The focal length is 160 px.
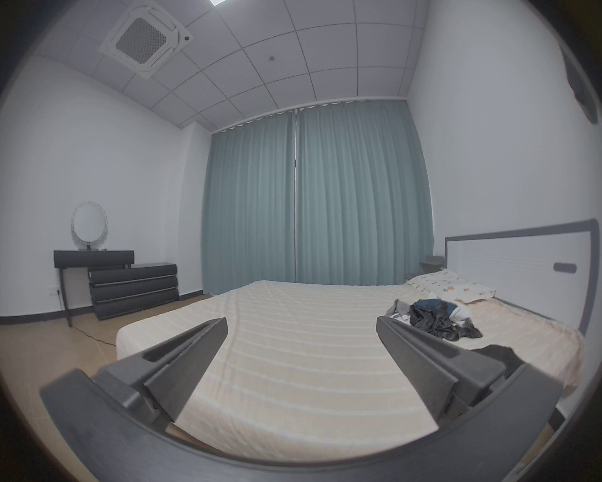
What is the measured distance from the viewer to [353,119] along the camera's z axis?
1.858 m

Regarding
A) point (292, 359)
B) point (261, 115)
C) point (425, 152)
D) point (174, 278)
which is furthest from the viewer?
point (261, 115)

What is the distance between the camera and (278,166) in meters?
2.107

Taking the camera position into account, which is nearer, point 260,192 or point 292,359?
point 292,359

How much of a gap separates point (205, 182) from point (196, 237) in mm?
963

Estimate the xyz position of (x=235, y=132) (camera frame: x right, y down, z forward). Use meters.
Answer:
(-1.106, -1.866, 2.374)

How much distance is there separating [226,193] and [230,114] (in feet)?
4.548

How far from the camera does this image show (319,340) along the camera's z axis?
0.613 metres

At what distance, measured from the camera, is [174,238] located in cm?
203.2

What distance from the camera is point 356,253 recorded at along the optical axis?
6.012 feet

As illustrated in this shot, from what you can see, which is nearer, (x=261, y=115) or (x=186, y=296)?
(x=186, y=296)

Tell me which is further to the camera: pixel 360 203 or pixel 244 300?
pixel 360 203

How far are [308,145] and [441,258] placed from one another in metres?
2.128

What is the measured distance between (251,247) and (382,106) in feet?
8.981

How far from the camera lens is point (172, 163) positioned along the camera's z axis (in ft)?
7.100

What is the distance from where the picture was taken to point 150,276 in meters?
1.614

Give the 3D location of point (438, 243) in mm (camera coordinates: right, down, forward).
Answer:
(1579, 27, 1494)

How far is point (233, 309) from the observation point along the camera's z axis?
918 mm

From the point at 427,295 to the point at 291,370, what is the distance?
1.097 metres

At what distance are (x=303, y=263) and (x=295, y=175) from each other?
1.137m

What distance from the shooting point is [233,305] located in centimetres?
98.7

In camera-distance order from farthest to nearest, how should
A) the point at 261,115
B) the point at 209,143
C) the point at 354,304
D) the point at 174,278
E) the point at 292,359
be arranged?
the point at 209,143, the point at 261,115, the point at 174,278, the point at 354,304, the point at 292,359

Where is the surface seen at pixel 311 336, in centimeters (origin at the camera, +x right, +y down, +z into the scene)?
(5.3, 41.6, 64.7)
